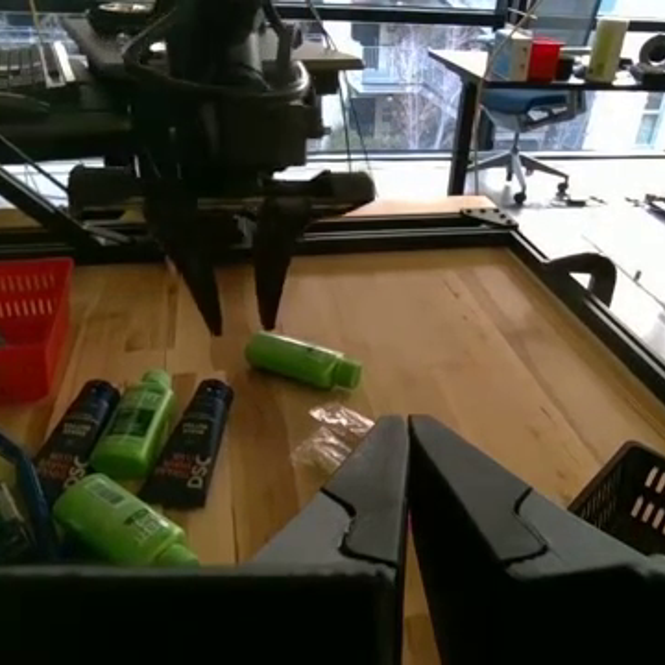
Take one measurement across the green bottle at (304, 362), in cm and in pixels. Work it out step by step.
Actual span ≈ 10.1 cm
Endpoints: (248, 345), (359, 380)
Span in pixels = √((359 - 248)² + (380 - 345)²) = 116 px
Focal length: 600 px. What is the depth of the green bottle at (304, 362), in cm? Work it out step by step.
Depth = focal length · actual span / span in pixels = 600 · 10.1 / 116 = 52.2 cm
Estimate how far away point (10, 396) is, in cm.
45.9
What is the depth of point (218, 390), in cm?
45.3
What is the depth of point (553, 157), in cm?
373.2
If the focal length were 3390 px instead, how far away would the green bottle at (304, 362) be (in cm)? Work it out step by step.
Depth = focal length · actual span / span in pixels = 3390 · 10.1 / 116 = 295.2 cm
